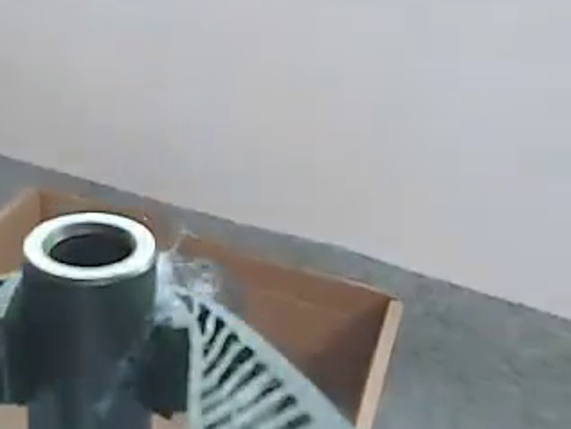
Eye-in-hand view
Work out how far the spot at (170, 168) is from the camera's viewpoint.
The z-distance from the camera to the spot at (170, 168) is 50.8 cm.
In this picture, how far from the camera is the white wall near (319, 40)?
In this image, the depth of the white wall near (319, 40) is roughly 42.9 cm.
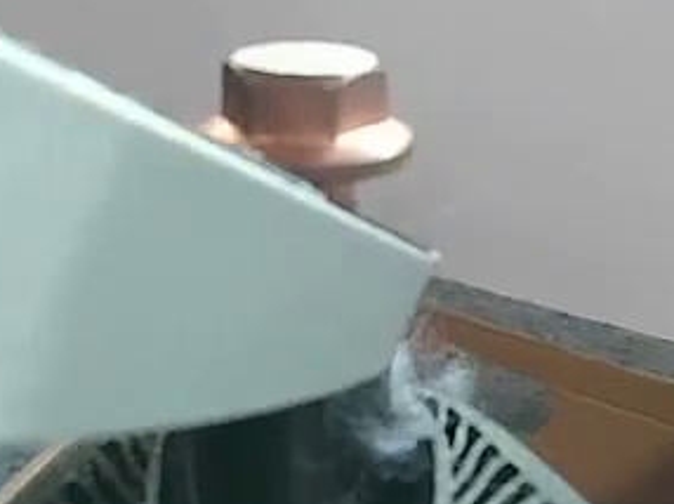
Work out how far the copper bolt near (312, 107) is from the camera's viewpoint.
The z-distance from the camera to the copper bolt near (312, 107) is 9.6 cm.
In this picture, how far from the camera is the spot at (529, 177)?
In this image, the depth of the spot at (529, 177) is roughly 46.4 cm.
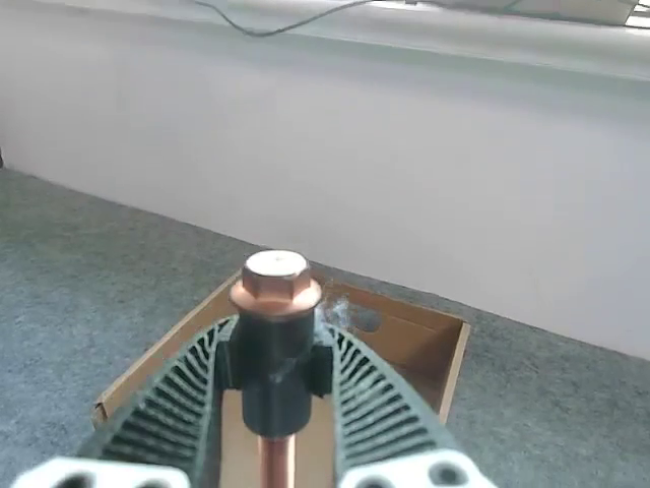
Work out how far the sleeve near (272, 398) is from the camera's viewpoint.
The z-distance from the camera to the sleeve near (272, 398) is 11.0 cm.
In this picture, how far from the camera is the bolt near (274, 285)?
In this image, the depth of the bolt near (274, 285) is roughly 10.2 cm.
